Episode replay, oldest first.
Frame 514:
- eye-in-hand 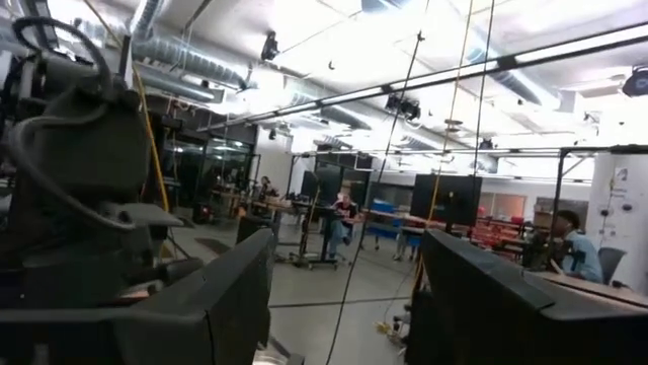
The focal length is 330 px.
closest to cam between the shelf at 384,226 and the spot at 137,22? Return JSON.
{"result": "spot at 137,22"}
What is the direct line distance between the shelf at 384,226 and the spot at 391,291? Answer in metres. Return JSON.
{"result_m": 1.89}
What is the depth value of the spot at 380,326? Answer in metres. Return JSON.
{"result_m": 2.98}
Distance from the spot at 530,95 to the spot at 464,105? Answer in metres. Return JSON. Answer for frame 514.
{"result_m": 0.98}
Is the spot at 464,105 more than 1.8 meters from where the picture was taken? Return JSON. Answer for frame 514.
{"result": true}
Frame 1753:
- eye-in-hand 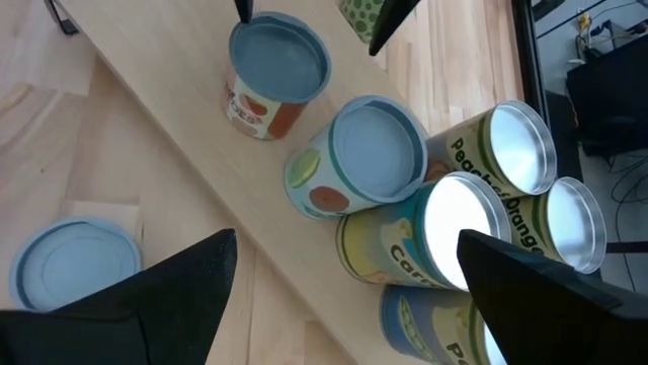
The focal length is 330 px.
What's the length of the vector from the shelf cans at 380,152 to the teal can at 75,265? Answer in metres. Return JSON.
{"result_m": 0.20}
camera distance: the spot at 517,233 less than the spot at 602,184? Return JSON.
{"result": true}
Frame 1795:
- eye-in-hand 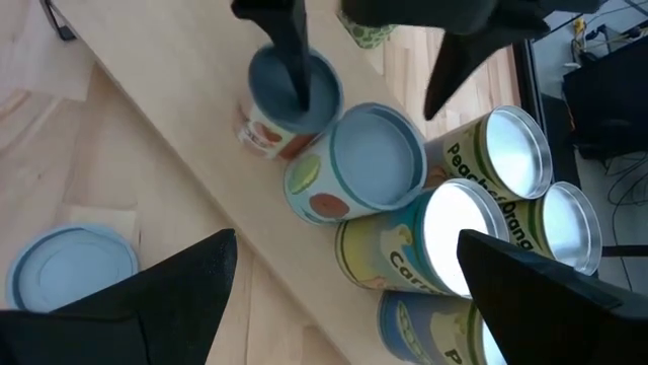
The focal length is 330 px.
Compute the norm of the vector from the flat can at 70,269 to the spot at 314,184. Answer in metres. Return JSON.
{"result_m": 0.16}
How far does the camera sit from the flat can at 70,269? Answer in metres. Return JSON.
{"result_m": 0.20}
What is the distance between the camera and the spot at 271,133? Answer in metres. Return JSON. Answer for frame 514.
{"result_m": 5.41}
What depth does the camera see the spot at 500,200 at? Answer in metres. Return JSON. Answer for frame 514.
{"result_m": 4.85}
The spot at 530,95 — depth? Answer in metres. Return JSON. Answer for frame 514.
{"result_m": 3.51}
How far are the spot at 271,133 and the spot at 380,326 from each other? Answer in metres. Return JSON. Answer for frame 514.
{"result_m": 3.52}
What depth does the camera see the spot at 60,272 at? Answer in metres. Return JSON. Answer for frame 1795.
{"result_m": 0.19}
